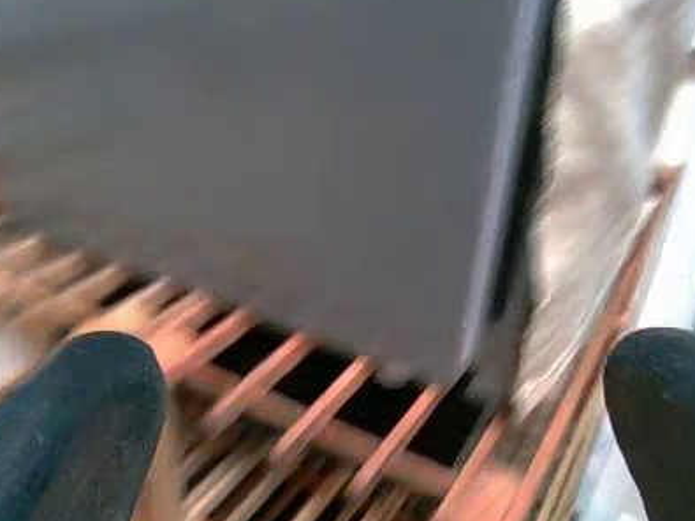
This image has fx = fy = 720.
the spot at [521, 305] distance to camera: 13.7 inches
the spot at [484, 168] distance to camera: 13.2 inches
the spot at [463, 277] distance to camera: 14.4 inches
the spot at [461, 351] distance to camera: 15.1 inches
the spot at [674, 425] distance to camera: 3.3 inches
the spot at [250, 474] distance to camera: 22.5 inches
